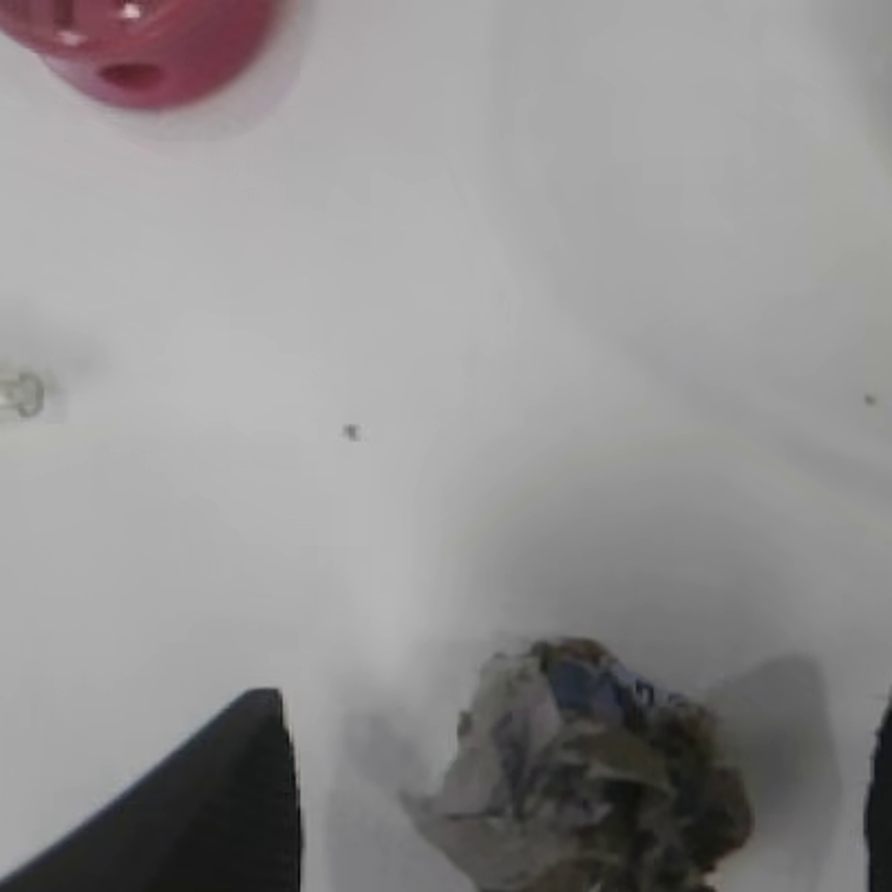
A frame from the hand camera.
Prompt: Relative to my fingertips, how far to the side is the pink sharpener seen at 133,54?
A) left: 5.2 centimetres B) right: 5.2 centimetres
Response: A

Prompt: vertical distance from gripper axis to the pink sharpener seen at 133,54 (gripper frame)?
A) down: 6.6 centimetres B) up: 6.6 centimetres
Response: B

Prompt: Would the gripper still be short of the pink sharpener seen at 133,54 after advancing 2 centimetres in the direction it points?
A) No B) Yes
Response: B

